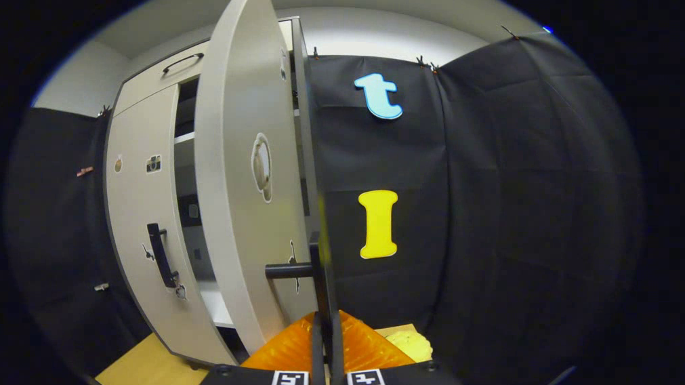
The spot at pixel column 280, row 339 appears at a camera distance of 0.08 m.
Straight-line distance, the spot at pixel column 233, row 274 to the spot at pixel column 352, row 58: 0.99 m.
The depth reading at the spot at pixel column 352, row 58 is 0.77 m.
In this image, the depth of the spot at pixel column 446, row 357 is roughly 0.69 m.
